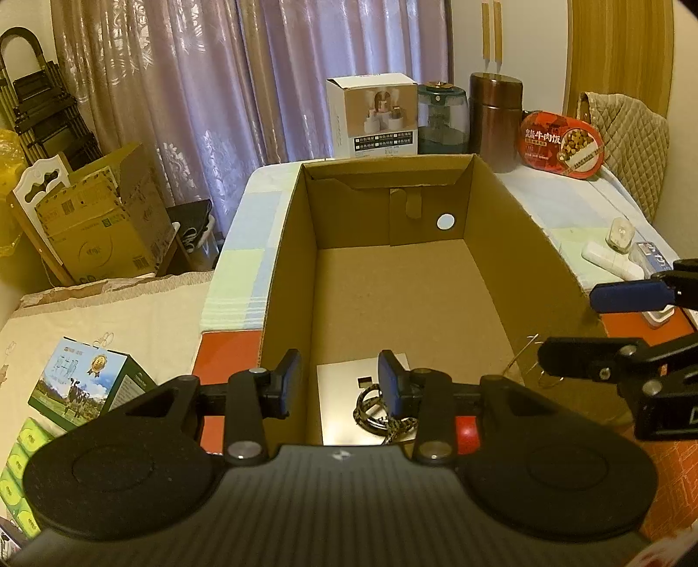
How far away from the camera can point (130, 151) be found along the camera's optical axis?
2.699 feet

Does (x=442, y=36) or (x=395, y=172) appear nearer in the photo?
(x=395, y=172)

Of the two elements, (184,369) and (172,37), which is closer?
(184,369)

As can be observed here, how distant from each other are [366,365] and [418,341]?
0.200ft

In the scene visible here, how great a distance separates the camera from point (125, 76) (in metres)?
1.055

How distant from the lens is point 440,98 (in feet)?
1.599

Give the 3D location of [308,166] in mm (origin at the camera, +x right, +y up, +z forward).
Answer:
(-38, 126, 357)

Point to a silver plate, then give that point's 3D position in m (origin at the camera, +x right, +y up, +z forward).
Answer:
[345,393], at (0.004, -0.101, 0.272)

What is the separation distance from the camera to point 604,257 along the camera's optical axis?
35.1cm

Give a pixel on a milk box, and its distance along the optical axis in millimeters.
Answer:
(87, 388), 453 millimeters

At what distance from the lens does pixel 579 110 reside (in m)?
0.554

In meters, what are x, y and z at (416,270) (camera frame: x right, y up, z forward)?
(0.092, 0.009, 0.391)

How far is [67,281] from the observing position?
0.894 m

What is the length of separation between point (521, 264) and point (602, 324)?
122 mm

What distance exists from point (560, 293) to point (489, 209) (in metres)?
0.152

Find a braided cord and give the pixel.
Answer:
(384, 415)

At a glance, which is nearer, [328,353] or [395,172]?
[328,353]

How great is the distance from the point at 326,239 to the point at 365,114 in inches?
9.09

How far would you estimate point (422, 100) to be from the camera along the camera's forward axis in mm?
500

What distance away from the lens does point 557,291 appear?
20.8 centimetres

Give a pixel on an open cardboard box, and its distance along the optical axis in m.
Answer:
[393, 284], 0.378 m
